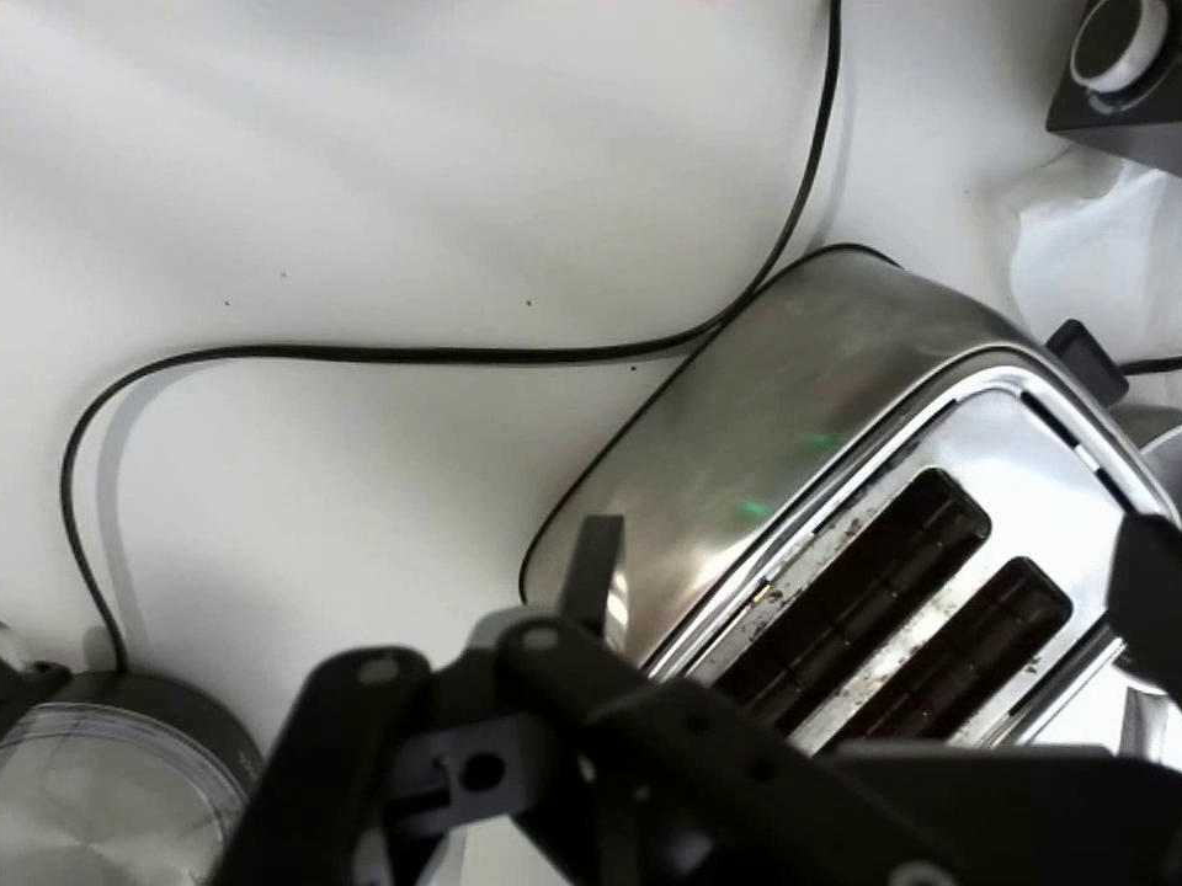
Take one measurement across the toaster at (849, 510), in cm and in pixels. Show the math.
Physical span: about 22.4 cm
Edges: (656, 393), (1103, 664)
Span in the image = sqrt((1103 - 656)^2 + (664 - 393)^2) = 523 px
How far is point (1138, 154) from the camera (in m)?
0.443
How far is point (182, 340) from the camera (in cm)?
41.9
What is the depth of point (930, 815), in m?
0.087
